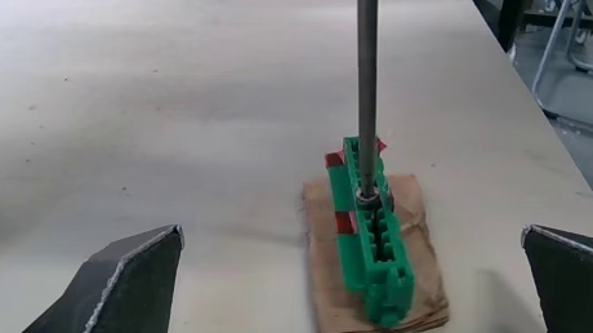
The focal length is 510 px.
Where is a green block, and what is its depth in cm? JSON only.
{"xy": [375, 266], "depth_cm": 10.0}
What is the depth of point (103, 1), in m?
0.239
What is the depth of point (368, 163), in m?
0.106
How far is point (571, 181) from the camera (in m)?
0.139
